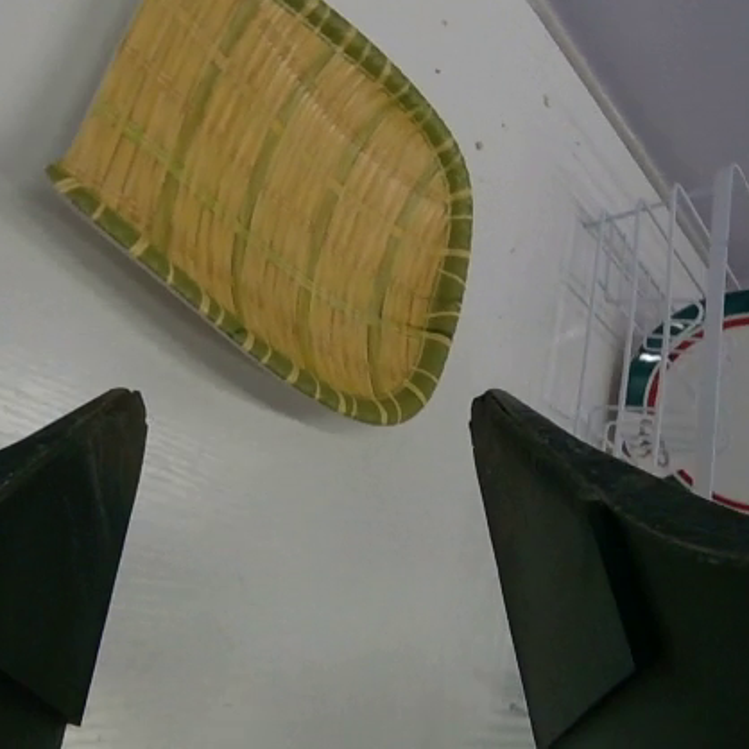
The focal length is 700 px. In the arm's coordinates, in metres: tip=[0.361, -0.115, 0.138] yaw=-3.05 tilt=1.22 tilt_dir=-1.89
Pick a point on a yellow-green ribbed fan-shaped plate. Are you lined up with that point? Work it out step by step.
Yellow-green ribbed fan-shaped plate: at (255, 153)
Spot straight below the gripper: (44, 417)
Error right in the image ~ 0.078 m
Error up in the image ~ 0.111 m
Image right, in the arm's axes = (cos(yaw), sin(yaw)) = (cos(-3.05), sin(-3.05)) = (-0.996, -0.091)
Image up, in the arm's axes = (-sin(yaw), cos(yaw)) = (0.091, -0.996)
Move = error right * image right + error up * image up = 0.078 * (-0.996, -0.091) + 0.111 * (0.091, -0.996) = (-0.068, -0.118) m
Target = tip + move = (0.361, -0.115) + (-0.068, -0.118) = (0.293, -0.233) m
Distance to move = sqrt((-0.068)**2 + (-0.118)**2) = 0.136 m
Lined up (within 0.02 m)? 0.136 >= 0.02, so no
